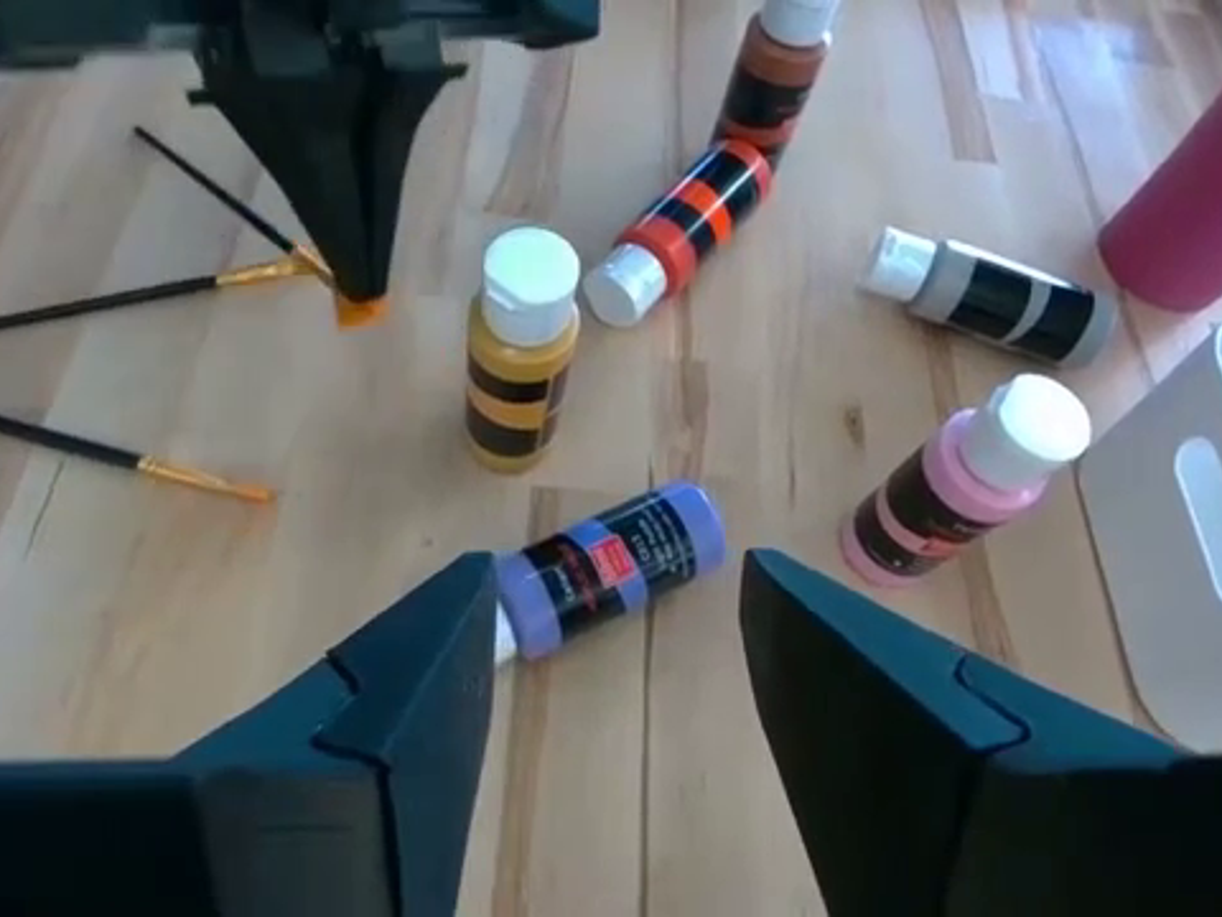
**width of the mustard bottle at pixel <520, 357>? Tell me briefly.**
The mustard bottle at pixel <520, 357>: about 3.2 centimetres.

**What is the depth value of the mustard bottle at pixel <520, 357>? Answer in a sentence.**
It's about 24.5 centimetres away.

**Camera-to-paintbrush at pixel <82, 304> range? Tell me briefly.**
About 31.8 centimetres from the camera.

